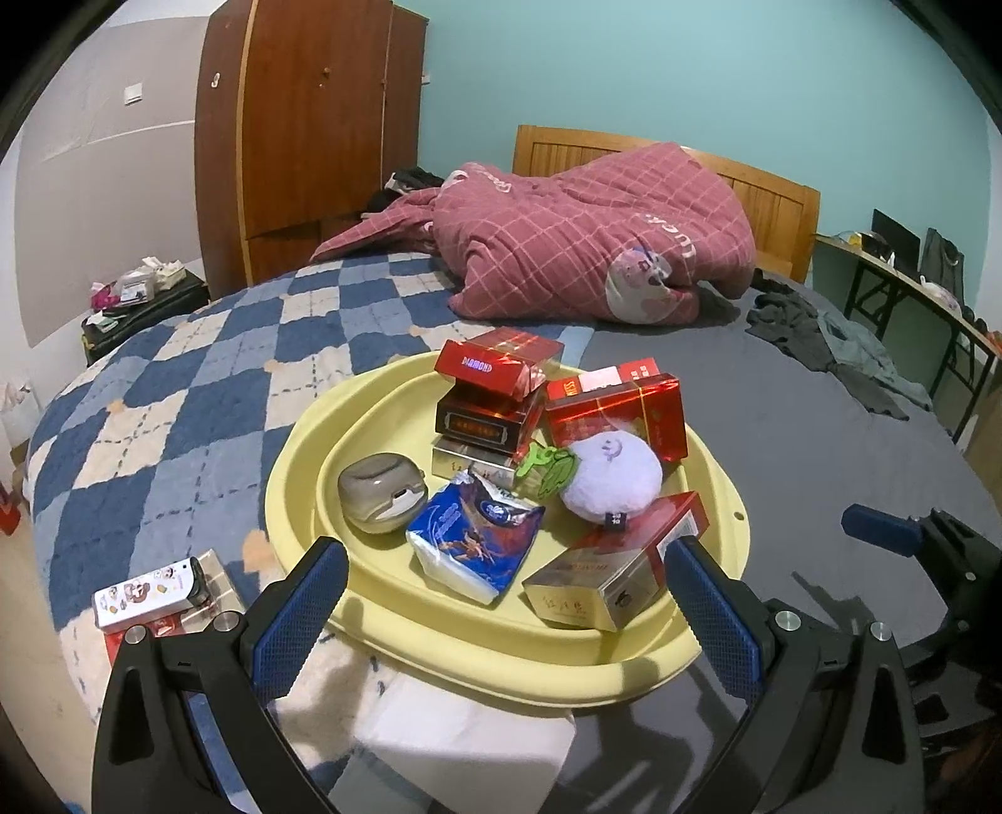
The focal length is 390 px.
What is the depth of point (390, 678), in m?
0.143
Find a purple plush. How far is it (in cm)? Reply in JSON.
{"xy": [610, 479], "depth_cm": 19.1}
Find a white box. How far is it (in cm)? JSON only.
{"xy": [470, 733], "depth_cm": 12.5}
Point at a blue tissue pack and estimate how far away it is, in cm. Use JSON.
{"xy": [475, 538], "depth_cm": 19.1}
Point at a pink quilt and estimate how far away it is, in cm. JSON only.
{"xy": [577, 250], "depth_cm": 46.2}
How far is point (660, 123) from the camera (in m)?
1.293
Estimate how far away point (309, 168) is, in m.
1.089
